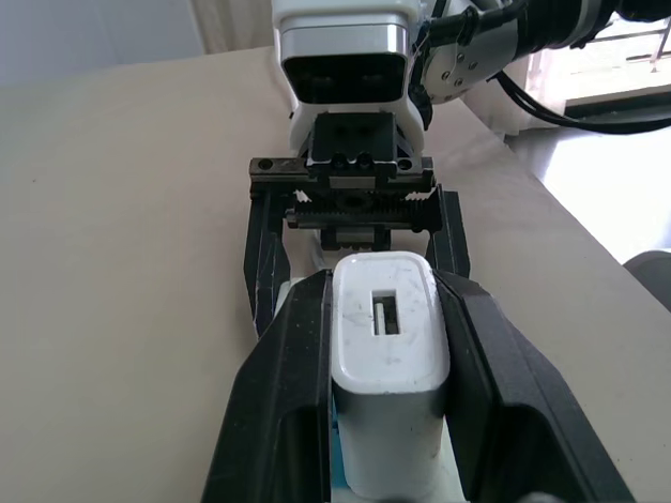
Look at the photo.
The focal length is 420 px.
**Question:** Camera-to-white charger at <387, 369> range?
**Answer:** Approximately 2.9 in.

**Question:** Find the depth of the spot at pixel <279, 269>.
**Answer:** Estimated at 6.3 in.

**Question:** How long would a straight line from the white charger at <387, 369> to the spot at pixel <655, 361> be?
**Answer:** Estimated: 5.4 in.

**Question:** What's the as-the-crow-flies distance from the spot at pixel <507, 158> to the spot at pixel <279, 269>?
**Answer:** roughly 7.5 in

**Question:** Tell me the distance from the viewpoint to the spot at pixel <655, 361>.
**Answer:** That's 6.1 in.

**Question:** how far is it the spot at pixel <295, 82> to the spot at pixel <407, 448>
**Answer:** My estimate is 4.5 in.

**Question:** So how far away from us is the spot at pixel <507, 158> in this picture?
**Answer:** Looks like 10.9 in.

**Question:** At what distance from the camera does the spot at pixel <326, 25> appear?
**Answer:** The spot at pixel <326, 25> sits about 4.7 in away.

